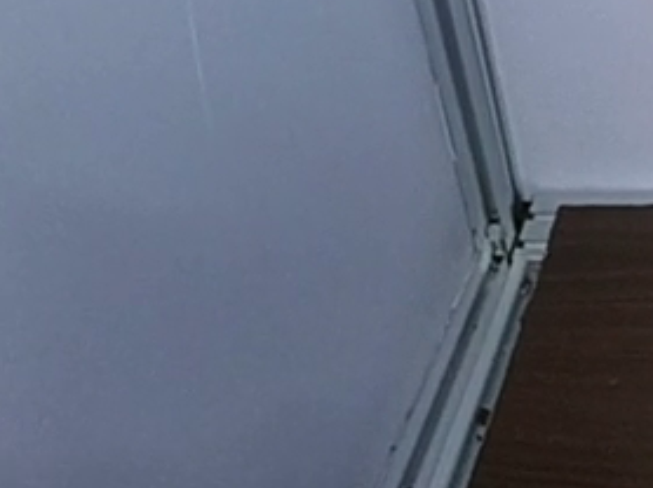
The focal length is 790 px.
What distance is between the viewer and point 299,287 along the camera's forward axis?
0.340 meters

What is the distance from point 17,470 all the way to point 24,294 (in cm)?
4.9

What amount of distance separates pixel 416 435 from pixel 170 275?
0.203 metres

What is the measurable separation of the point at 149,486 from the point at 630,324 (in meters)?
0.250

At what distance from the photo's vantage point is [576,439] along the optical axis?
33.3cm

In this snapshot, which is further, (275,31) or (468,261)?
(468,261)

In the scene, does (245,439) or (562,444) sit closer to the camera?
(245,439)

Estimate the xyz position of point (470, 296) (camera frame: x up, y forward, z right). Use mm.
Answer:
(-34, 496, 91)

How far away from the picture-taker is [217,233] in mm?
292

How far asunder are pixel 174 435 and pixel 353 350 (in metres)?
0.134

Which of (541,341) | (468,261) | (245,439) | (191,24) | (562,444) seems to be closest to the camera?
(191,24)

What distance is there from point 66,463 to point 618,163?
0.388 m

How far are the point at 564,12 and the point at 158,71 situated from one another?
0.912ft

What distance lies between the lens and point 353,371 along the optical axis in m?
0.384

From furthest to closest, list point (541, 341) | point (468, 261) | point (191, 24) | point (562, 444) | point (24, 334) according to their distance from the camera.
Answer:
point (468, 261)
point (541, 341)
point (562, 444)
point (191, 24)
point (24, 334)

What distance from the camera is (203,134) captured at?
283 millimetres

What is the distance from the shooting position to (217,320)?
291mm

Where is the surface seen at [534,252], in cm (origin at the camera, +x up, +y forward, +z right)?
(-0.5, 47.5, 12.8)

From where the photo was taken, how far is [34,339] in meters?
0.215

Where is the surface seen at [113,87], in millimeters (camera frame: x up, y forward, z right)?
(48, 242, -68)

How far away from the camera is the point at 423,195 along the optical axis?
17.92 inches

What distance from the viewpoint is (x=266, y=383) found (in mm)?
318

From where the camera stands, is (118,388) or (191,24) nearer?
(118,388)
